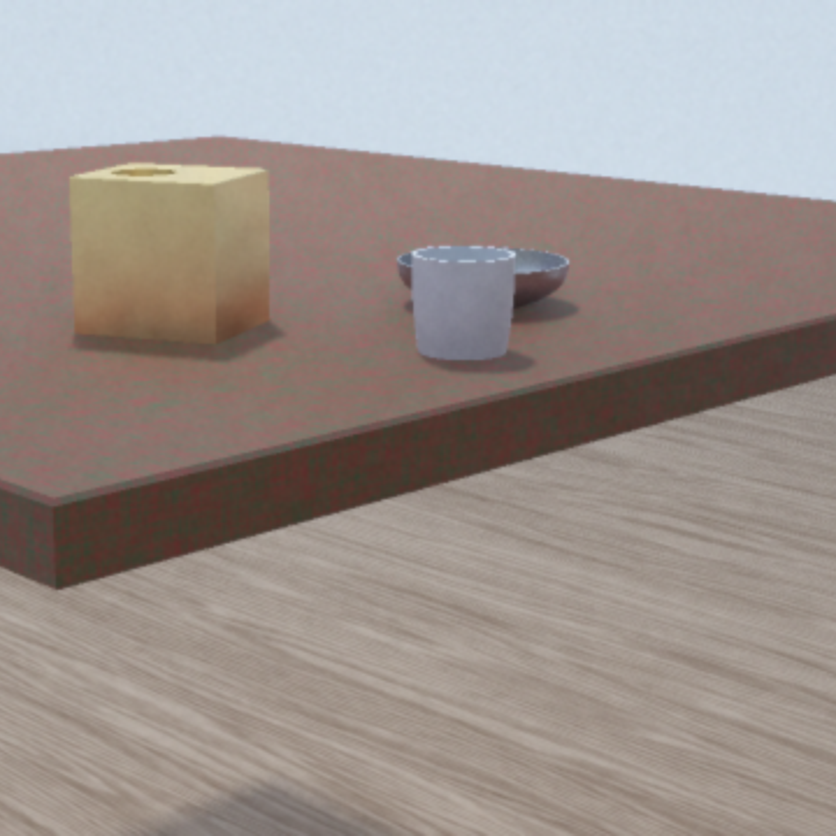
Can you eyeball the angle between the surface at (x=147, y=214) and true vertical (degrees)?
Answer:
about 0°
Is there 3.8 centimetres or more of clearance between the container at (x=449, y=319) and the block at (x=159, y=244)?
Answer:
yes
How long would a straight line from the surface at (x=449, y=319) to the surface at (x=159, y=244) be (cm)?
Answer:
about 13.2 centimetres
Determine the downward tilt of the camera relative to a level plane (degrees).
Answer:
about 14°
